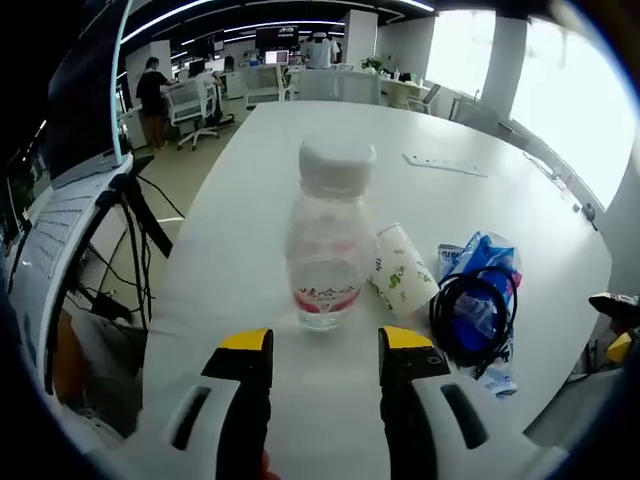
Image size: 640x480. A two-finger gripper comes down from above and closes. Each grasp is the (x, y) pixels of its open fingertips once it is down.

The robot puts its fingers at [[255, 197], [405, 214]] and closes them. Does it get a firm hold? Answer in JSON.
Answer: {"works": true}

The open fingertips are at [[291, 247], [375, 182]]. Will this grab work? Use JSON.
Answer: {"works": true}

